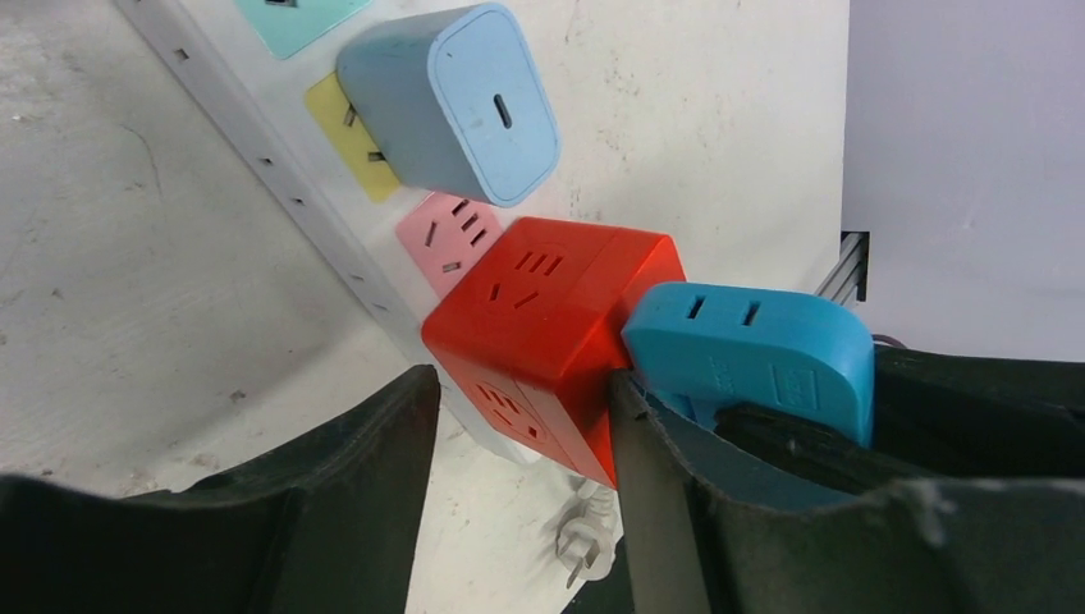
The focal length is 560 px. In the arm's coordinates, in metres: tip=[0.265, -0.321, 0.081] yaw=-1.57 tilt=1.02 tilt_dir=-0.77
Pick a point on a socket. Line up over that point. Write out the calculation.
Socket: pixel (449, 229)
Spot straight below the gripper: (520, 376)
Error right in the image ~ 0.007 m (measured parallel to the ground, though from here the point appears left of the landing spot)
Error up in the image ~ 0.037 m
Image right, in the arm's axes = (cos(yaw), sin(yaw)) = (cos(-1.57), sin(-1.57)) = (0.001, -1.000)
Image up, in the arm's axes = (-sin(yaw), cos(yaw)) = (1.000, 0.001)
Move = error right * image right + error up * image up = 0.007 * (0.001, -1.000) + 0.037 * (1.000, 0.001) = (0.037, -0.007) m
New position = tip + move = (0.265, -0.321) + (0.037, -0.007) = (0.302, -0.328) m
Length of the move = sqrt(0.037**2 + (-0.007)**2) = 0.038 m
Lined up already (within 0.02 m)? 0.038 >= 0.02, so no
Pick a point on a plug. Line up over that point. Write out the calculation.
Plug: pixel (732, 346)
Spot straight below the gripper: (520, 376)
Error right in the image ~ 0.010 m
Error up in the image ~ 0.017 m
Image right, in the arm's axes = (cos(yaw), sin(yaw)) = (cos(-1.57), sin(-1.57)) = (0.001, -1.000)
Image up, in the arm's axes = (-sin(yaw), cos(yaw)) = (1.000, 0.001)
Move = error right * image right + error up * image up = 0.010 * (0.001, -1.000) + 0.017 * (1.000, 0.001) = (0.017, -0.010) m
New position = tip + move = (0.265, -0.321) + (0.017, -0.010) = (0.282, -0.331) m
Length of the move = sqrt(0.017**2 + (-0.010)**2) = 0.01972 m
Lined up already (within 0.02 m)? 0.01972 < 0.02, so yes
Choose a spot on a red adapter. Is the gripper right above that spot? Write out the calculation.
Red adapter: pixel (521, 331)
Spot straight below the gripper: (520, 376)
Error right in the image ~ 0.001 m
Error up in the image ~ 0.012 m
Image right, in the arm's axes = (cos(yaw), sin(yaw)) = (cos(-1.57), sin(-1.57)) = (0.001, -1.000)
Image up, in the arm's axes = (-sin(yaw), cos(yaw)) = (1.000, 0.001)
Move = error right * image right + error up * image up = 0.001 * (0.001, -1.000) + 0.012 * (1.000, 0.001) = (0.012, -0.001) m
New position = tip + move = (0.265, -0.321) + (0.012, -0.001) = (0.277, -0.322) m
Length of the move = sqrt(0.012**2 + (-0.001)**2) = 0.012 m
Lined up (within 0.02 m)? 0.012 < 0.02, so yes
